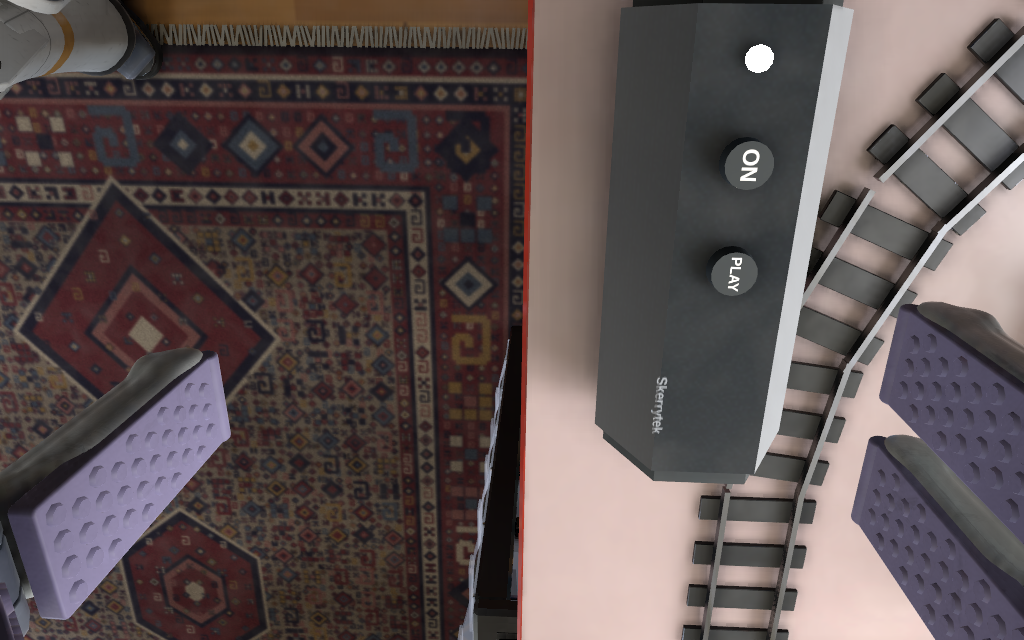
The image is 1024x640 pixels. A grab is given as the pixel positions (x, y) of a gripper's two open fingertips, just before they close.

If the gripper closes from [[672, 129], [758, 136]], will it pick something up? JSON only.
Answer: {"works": false, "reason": "slips"}

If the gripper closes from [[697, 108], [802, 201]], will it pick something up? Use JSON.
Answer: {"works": true}

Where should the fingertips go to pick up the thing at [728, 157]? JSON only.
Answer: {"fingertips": [[711, 209], [779, 113]]}

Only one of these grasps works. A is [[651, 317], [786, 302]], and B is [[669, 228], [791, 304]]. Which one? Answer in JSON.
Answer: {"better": "B", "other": "slips"}

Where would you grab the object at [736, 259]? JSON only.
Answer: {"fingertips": [[688, 299], [775, 235]]}

